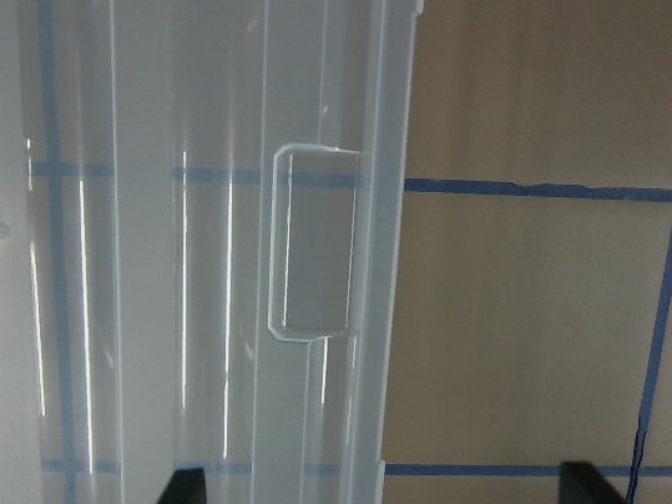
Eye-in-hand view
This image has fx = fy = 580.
point (587, 495) distance from viewpoint:
13 cm
point (56, 495) z distance from camera:
47 cm
point (493, 99)–point (227, 26) distance:
20 cm
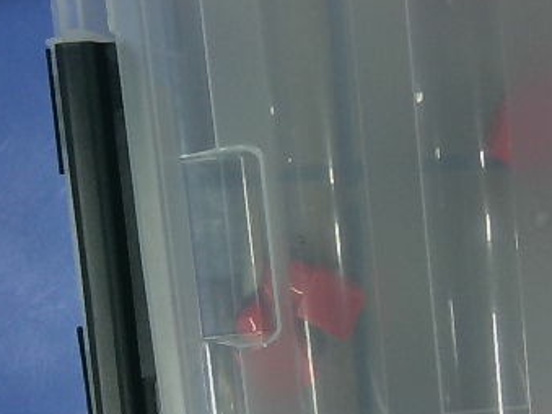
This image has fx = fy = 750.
point (113, 365) distance from viewpoint:
32 cm
point (21, 30) z distance from camera:
47 cm
point (113, 365)–point (132, 59) distance:
13 cm
